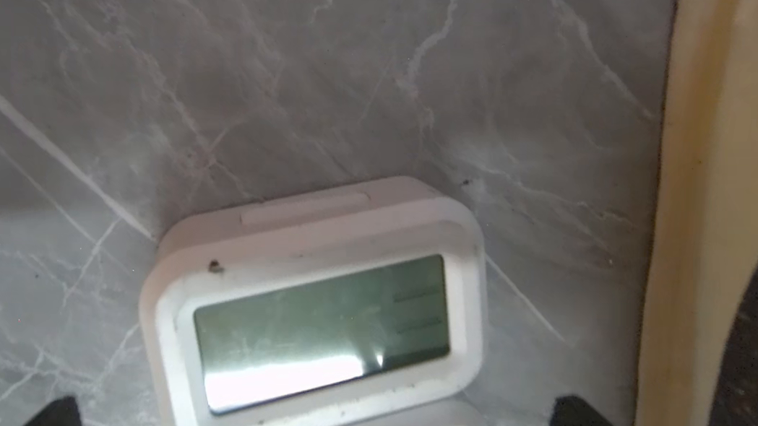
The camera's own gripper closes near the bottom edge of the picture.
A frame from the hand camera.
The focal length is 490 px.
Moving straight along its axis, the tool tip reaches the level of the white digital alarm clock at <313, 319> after 2.9 centimetres.
